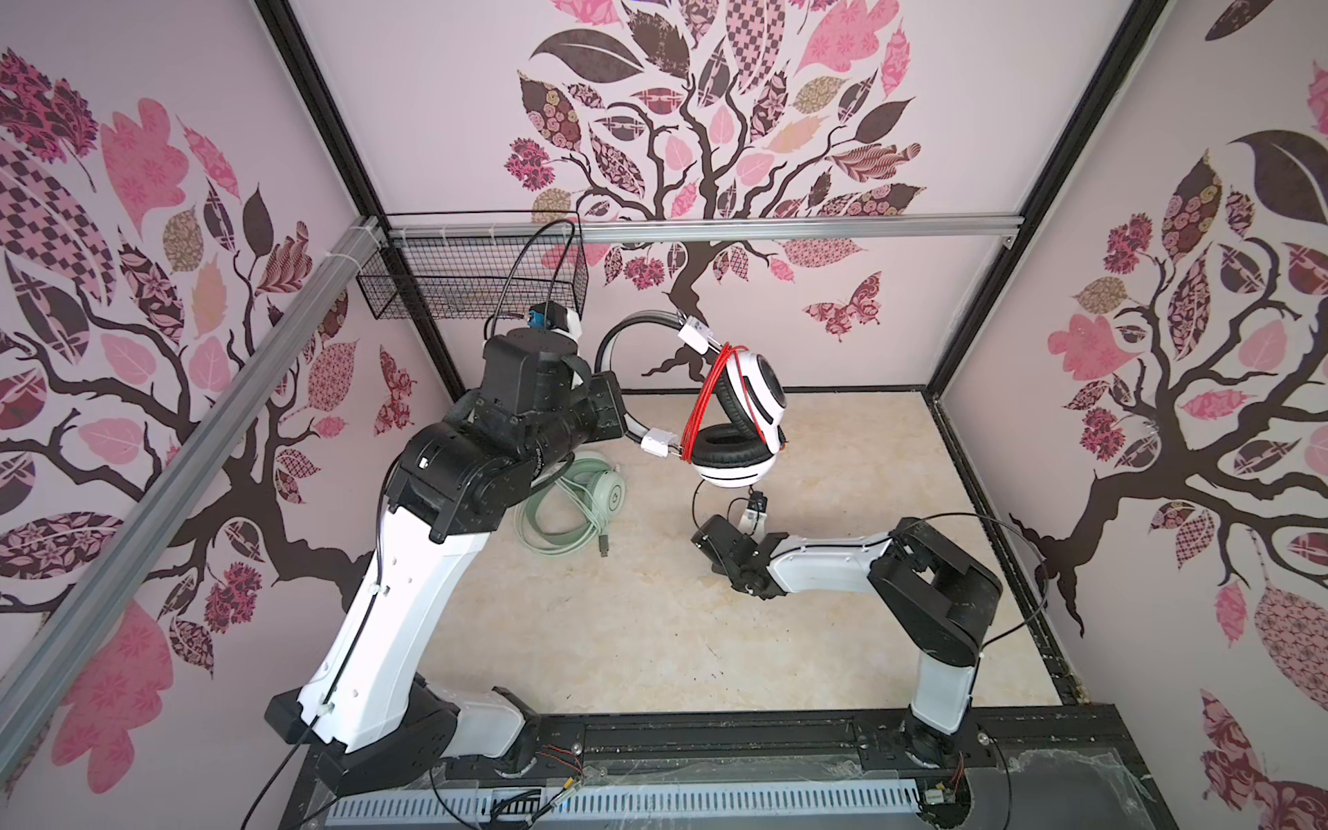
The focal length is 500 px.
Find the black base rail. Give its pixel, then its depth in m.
(694, 752), 0.764 m
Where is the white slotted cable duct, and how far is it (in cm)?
(902, 797), 72.0 cm
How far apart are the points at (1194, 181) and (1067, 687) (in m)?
0.773
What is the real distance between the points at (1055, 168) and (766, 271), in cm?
50.7
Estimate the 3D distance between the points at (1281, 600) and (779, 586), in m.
0.557
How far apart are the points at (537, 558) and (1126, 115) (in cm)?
121.2
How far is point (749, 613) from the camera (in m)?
0.888
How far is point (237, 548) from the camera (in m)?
0.645
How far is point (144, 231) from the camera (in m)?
0.529
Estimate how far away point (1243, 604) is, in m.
0.607
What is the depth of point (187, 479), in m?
0.541
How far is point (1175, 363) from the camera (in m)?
0.682
